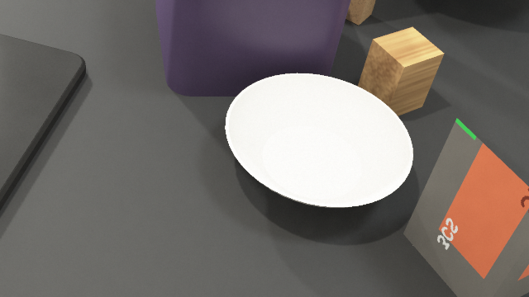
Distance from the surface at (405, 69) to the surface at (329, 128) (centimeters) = 4.9
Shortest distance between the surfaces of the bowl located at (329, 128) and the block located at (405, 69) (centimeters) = 1.6
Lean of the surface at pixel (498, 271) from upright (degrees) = 0
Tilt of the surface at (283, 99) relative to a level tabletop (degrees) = 43
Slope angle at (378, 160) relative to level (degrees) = 41
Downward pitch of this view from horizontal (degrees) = 44
